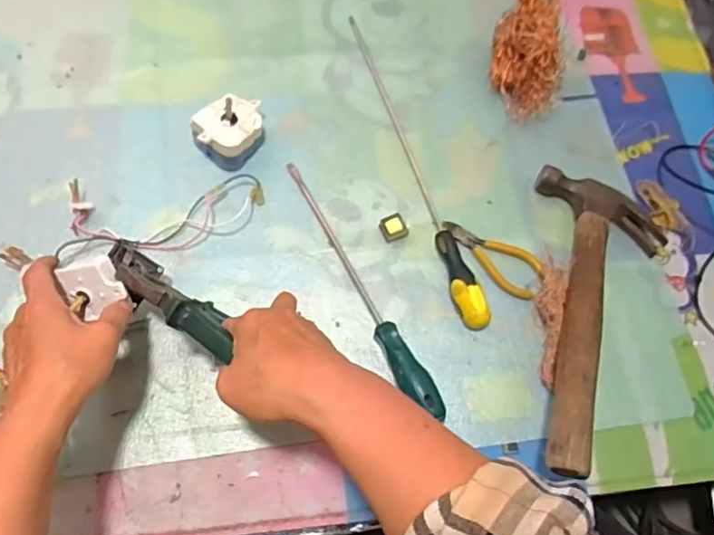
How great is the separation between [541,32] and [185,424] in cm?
51.4

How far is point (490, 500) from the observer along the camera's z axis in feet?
0.93

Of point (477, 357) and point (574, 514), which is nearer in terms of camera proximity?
point (574, 514)

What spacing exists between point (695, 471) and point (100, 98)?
68.0cm

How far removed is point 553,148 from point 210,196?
35.6cm

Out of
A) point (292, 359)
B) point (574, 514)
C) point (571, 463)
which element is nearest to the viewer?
point (574, 514)

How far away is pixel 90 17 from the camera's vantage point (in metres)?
0.65

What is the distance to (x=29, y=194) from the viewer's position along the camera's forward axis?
571mm

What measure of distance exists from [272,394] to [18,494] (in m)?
0.15

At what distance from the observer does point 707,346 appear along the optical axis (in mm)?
546

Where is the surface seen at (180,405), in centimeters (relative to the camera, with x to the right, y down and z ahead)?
(-15.4, 12.0, 50.3)

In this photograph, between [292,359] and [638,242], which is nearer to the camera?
[292,359]

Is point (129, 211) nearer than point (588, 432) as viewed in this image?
No

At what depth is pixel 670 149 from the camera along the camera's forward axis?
0.62 meters

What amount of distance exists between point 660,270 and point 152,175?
511 mm

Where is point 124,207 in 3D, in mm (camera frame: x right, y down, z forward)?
(-234, -60, 572)

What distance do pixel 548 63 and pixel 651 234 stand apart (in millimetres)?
195

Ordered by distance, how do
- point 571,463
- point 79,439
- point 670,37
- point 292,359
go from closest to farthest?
1. point 292,359
2. point 571,463
3. point 79,439
4. point 670,37

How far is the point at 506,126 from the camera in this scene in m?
0.62

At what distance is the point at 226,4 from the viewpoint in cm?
65.9

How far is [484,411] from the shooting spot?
0.51 m

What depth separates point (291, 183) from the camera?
0.58 metres

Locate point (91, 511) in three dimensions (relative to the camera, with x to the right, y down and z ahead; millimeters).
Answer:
(-217, 200, 470)
